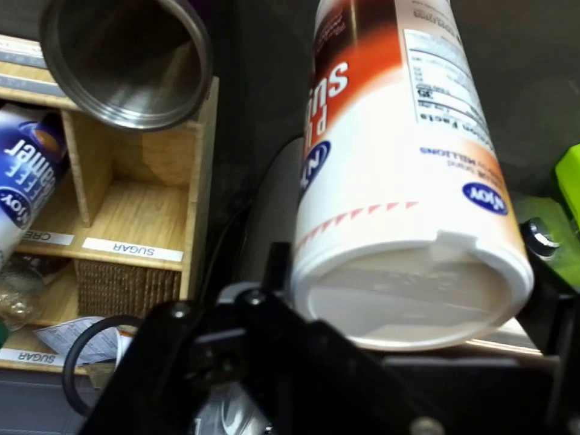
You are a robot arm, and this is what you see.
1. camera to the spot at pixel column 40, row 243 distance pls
39.6 cm
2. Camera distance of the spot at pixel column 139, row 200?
45.4 cm
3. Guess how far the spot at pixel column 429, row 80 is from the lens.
15.5 cm
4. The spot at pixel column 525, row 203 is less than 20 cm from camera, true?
nope
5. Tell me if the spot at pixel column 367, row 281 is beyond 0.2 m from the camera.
nope
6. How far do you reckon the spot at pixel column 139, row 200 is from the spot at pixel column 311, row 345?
39.7 cm
